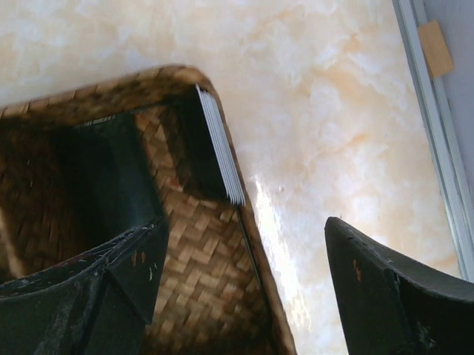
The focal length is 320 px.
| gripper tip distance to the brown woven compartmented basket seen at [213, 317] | 0.124 metres |
